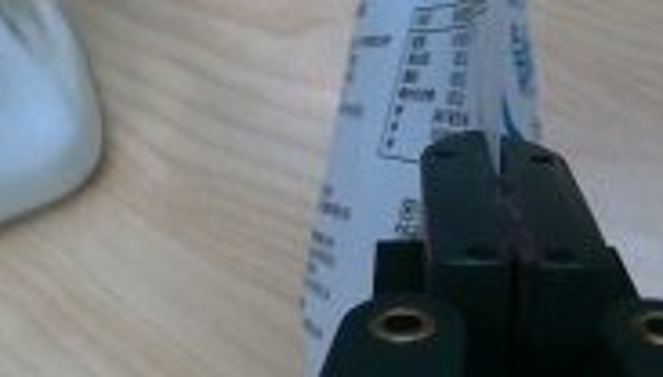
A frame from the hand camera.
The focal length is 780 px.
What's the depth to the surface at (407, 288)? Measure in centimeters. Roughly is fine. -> Approx. 9cm
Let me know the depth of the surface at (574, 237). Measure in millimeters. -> Approx. 82mm
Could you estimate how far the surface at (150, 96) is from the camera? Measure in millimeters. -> Approx. 253mm
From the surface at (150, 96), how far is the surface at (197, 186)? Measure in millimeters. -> Approx. 38mm
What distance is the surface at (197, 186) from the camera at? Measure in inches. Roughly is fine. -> Approx. 9in
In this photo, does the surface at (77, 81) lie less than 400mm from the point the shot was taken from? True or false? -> True
